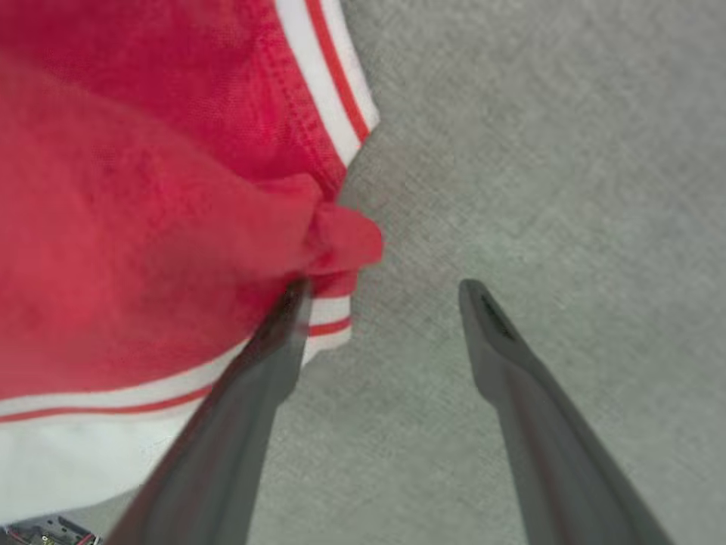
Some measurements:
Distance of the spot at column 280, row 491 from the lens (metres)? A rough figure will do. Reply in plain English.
The spot at column 280, row 491 has a depth from the camera of 0.16 meters.

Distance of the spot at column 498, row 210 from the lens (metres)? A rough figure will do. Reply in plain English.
The spot at column 498, row 210 has a depth from the camera of 0.12 meters.

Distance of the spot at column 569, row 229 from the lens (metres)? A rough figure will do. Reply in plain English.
The spot at column 569, row 229 has a depth from the camera of 0.12 meters.

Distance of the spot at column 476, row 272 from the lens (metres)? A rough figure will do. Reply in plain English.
The spot at column 476, row 272 has a depth from the camera of 0.13 meters.

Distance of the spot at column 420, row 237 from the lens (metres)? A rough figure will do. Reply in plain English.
The spot at column 420, row 237 has a depth from the camera of 0.12 meters.

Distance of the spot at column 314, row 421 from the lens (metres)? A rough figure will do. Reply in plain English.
The spot at column 314, row 421 has a depth from the camera of 0.15 meters.

